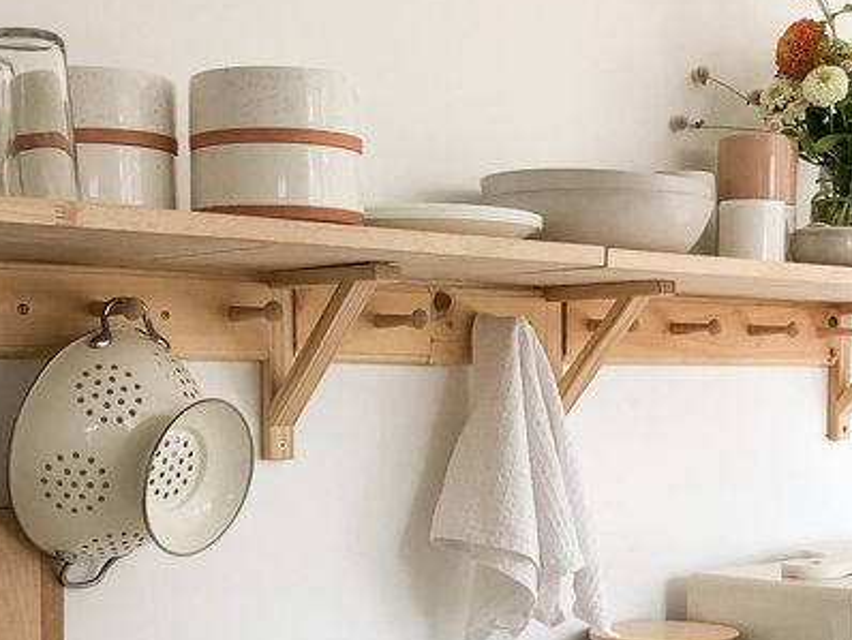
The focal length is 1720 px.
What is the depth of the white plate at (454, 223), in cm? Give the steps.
Opposite edges: (369, 210), (543, 225)
Physical span ~ 17.0 cm
Span in pixels = sqrt((543 - 369)**2 + (225 - 210)**2) = 175 px
Depth = focal length * physical span / span in pixels = 1720 * 17.0 / 175 = 167.1 cm
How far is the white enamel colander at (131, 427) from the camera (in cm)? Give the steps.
Opposite edges: (62, 585), (244, 414)
Physical span ~ 23.3 cm
Span in pixels = sqrt((244 - 62)**2 + (585 - 414)**2) = 250 px
Depth = focal length * physical span / span in pixels = 1720 * 23.3 / 250 = 160.3 cm
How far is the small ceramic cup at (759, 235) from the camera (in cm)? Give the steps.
Opposite edges: (716, 231), (790, 231)
Physical span ~ 9.2 cm
Span in pixels = 790 - 716 = 74 px
Depth = focal length * physical span / span in pixels = 1720 * 9.2 / 74 = 213.8 cm
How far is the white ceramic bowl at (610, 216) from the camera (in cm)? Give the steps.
Opposite edges: (479, 200), (714, 209)
Physical span ~ 25.4 cm
Span in pixels = sqrt((714 - 479)**2 + (209 - 200)**2) = 235 px
Depth = focal length * physical span / span in pixels = 1720 * 25.4 / 235 = 185.9 cm
